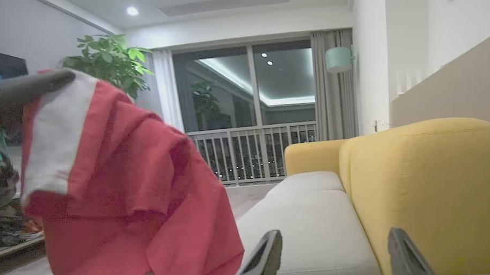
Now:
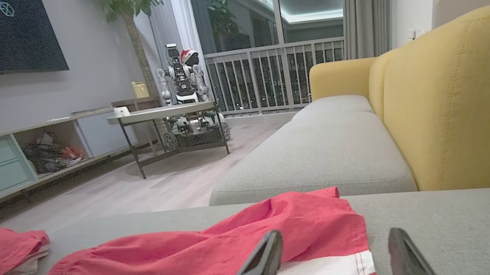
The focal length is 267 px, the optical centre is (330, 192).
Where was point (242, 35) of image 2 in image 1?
[224, 115]
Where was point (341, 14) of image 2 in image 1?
[313, 102]
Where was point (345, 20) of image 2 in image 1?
[317, 108]
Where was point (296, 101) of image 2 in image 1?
[272, 174]
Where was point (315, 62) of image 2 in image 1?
[290, 141]
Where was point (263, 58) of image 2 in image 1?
[242, 137]
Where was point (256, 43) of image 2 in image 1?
[237, 122]
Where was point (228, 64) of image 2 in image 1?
[208, 141]
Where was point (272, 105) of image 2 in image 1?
[249, 177]
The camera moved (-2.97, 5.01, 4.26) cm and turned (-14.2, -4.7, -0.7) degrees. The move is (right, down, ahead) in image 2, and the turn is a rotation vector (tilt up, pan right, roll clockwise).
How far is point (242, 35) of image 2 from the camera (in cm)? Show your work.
Same point in image 1: (224, 115)
Lens distortion: small
Corrected for the turn = (224, 115) rotated by (14.2, 4.7, 0.7) degrees = (240, 38)
Disparity in y = 38 - 35 = 3 px, too small to triangulate
Estimated depth ≈ 318.4 cm
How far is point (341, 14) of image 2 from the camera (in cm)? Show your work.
Same point in image 1: (313, 102)
Lens distortion: small
Corrected for the turn = (313, 102) rotated by (14.2, 4.7, 0.7) degrees = (336, 20)
Disparity in y = 20 - 14 = 6 px, too small to triangulate
Estimated depth ≈ 299.0 cm
